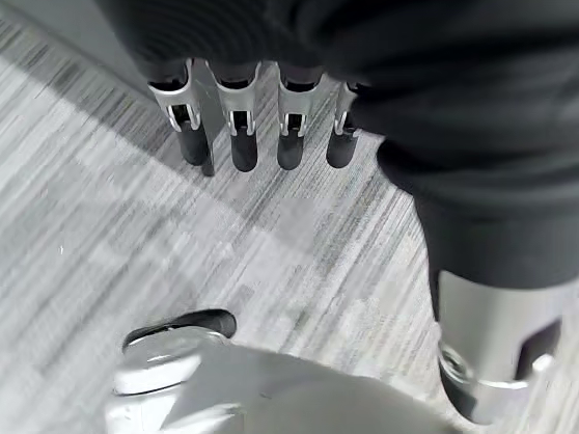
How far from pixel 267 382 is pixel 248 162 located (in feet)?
0.526

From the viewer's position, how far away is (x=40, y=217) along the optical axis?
0.560 meters

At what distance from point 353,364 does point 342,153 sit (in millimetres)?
535

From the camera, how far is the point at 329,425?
7.29 inches

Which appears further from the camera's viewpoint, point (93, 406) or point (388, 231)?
point (388, 231)

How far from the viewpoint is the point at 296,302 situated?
60.3 centimetres

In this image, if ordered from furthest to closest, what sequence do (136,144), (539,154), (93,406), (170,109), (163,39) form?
(136,144) > (93,406) > (170,109) > (163,39) > (539,154)

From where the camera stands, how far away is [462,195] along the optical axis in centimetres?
6.6

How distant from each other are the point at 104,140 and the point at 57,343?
360 mm

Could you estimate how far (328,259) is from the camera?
0.633 meters

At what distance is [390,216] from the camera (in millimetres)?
681

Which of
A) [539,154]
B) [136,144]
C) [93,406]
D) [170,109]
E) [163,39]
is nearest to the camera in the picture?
[539,154]

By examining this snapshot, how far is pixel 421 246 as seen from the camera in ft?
2.228

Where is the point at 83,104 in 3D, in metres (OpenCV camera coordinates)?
(-0.385, -0.210, 0.618)

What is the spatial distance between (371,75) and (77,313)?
630 mm

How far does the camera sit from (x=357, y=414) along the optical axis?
188 millimetres

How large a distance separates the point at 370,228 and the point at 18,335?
0.645 m

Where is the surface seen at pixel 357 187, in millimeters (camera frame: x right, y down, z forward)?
(140, -61, 682)

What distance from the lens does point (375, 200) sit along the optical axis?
68.2cm

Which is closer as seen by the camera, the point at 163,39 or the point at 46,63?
the point at 163,39

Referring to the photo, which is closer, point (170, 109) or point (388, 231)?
point (170, 109)

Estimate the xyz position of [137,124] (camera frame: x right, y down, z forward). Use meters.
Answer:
(-0.290, -0.176, 0.627)

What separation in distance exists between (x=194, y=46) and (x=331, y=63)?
0.124 ft
